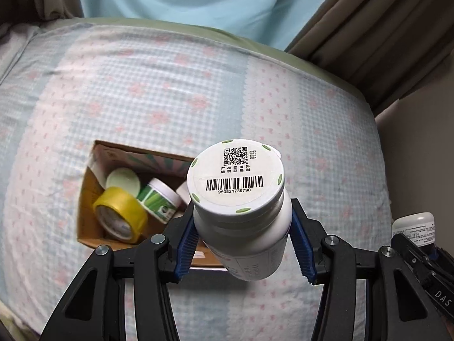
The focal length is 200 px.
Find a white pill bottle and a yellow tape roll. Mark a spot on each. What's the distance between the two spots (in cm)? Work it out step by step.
White pill bottle: at (236, 180), depth ≈ 8.2 cm
Yellow tape roll: at (119, 212), depth ≈ 24.6 cm
Difference in the image plane ≈ 19.9 cm
Depth difference = 24.6 - 8.2 = 16.4 cm
Total distance = √(difference in the image plane² + depth difference²) = √(19.9² + 16.4²) = 25.8 cm
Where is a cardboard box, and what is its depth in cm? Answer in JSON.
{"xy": [107, 156], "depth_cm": 29.3}
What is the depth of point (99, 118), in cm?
38.3
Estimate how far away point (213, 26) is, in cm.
82.2
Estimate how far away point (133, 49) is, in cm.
48.8
